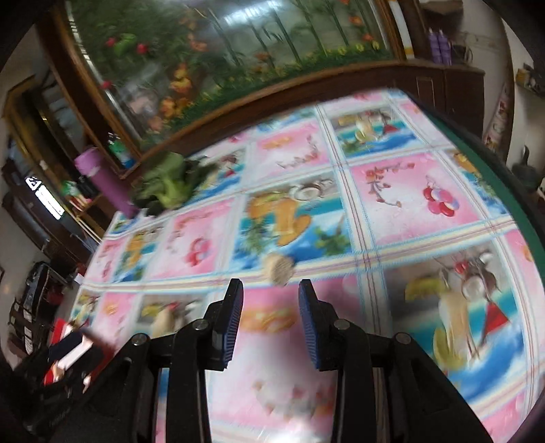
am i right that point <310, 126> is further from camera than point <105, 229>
nope
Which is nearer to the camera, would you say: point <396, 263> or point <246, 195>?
point <396, 263>
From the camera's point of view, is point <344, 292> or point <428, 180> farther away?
point <428, 180>
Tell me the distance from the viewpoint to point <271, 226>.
230 millimeters
